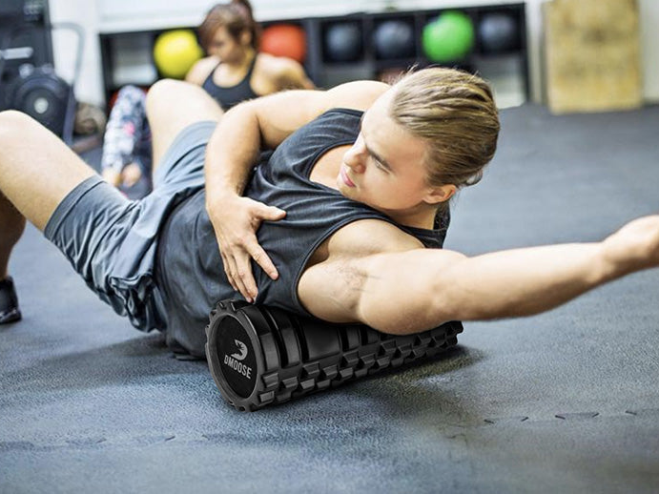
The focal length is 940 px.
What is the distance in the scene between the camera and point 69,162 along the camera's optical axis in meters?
2.16

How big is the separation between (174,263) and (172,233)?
7 cm

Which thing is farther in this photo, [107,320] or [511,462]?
[107,320]

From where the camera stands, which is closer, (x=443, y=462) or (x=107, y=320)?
(x=443, y=462)

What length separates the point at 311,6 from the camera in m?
8.61

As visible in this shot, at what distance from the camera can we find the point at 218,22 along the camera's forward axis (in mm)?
4337

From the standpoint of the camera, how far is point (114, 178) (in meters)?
4.12

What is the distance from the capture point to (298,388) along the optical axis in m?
1.76

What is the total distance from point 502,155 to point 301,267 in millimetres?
4066

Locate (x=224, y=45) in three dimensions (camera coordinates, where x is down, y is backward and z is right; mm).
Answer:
(-935, -4364, -486)

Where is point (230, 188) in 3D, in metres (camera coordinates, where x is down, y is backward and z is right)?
(-0.12, -1.85, -0.20)

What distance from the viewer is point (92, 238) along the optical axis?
2071mm

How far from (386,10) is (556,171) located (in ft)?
13.3

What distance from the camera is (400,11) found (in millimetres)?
8179

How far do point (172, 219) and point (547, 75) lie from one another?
6.52 metres

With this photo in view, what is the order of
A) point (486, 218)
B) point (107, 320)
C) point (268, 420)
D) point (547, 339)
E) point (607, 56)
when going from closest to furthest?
1. point (268, 420)
2. point (547, 339)
3. point (107, 320)
4. point (486, 218)
5. point (607, 56)

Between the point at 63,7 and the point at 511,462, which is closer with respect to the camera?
the point at 511,462

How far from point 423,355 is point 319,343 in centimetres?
31

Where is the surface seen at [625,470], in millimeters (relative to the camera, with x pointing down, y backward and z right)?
(332, -1387, 438)

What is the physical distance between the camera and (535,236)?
10.4ft

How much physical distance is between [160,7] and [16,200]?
6796 millimetres

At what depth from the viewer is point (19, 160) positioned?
212 centimetres

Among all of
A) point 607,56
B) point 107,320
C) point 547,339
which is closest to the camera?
point 547,339
